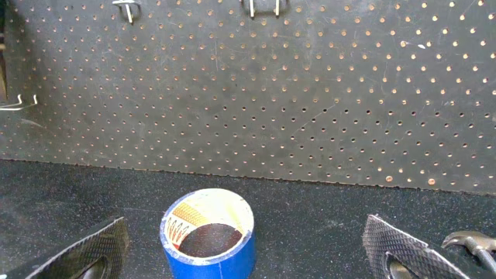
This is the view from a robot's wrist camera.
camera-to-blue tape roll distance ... 214 mm
